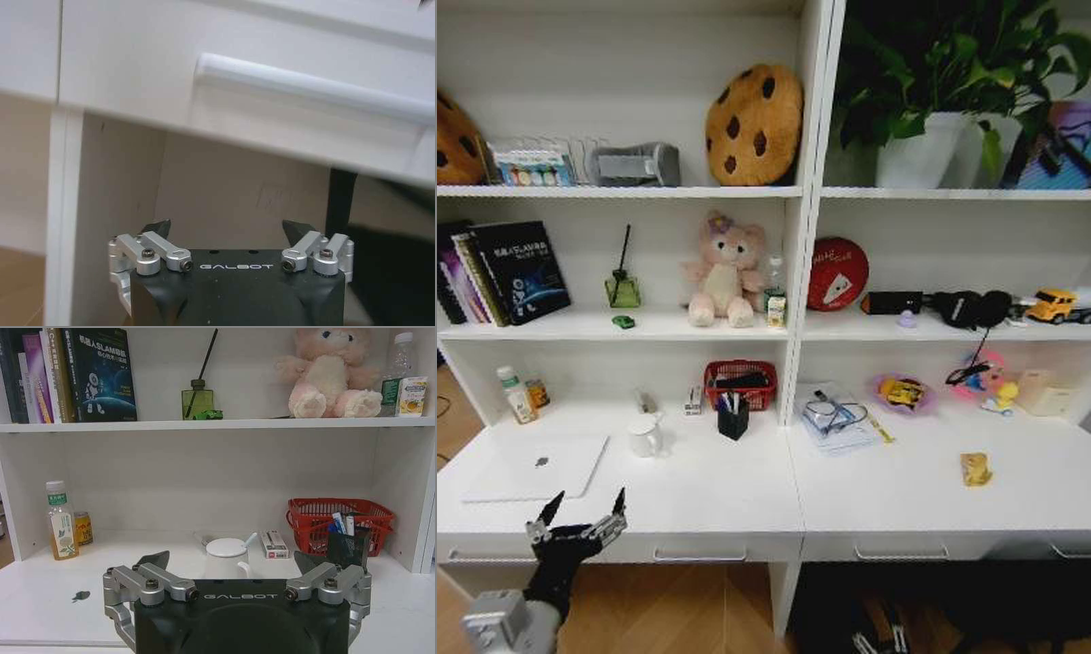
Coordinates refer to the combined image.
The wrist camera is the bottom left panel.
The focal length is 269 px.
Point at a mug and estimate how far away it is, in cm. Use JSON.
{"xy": [227, 560], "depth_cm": 50.6}
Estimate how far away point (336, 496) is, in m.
0.821
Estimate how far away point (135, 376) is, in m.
0.783
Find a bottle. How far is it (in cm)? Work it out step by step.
Position in the image: (59, 521)
Edge pixels: (56, 481), (66, 558)
Apparent size = √((66 − 56)² + (558 − 481)²) = 78 px
Actual size ≈ 20.5 cm
Distance = focal length × actual size / apparent size = 269 × 20.5 / 78 = 70.7 cm
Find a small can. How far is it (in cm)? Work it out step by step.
Position in the image: (83, 528)
Edge pixels: (81, 512), (84, 544)
Apparent size = √((84 − 81)² + (544 − 512)²) = 32 px
Actual size ≈ 9.3 cm
Distance = focal length × actual size / apparent size = 269 × 9.3 / 32 = 78.2 cm
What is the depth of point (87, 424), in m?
0.591
